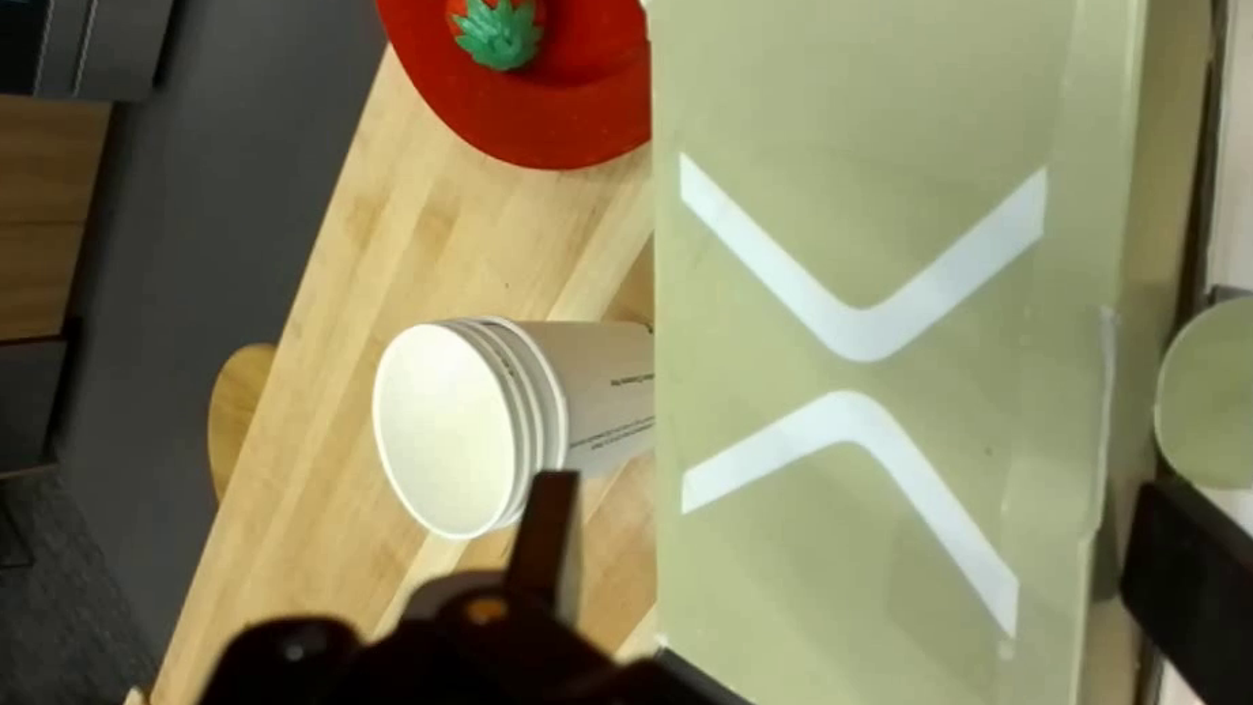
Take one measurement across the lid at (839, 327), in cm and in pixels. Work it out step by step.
True size ≈ 10.4 cm
Edge pixels: (659, 327), (1169, 327)
Apparent size = 1169 − 659 = 510 px
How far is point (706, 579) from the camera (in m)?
0.231
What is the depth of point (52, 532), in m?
3.600
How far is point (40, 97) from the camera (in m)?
2.520
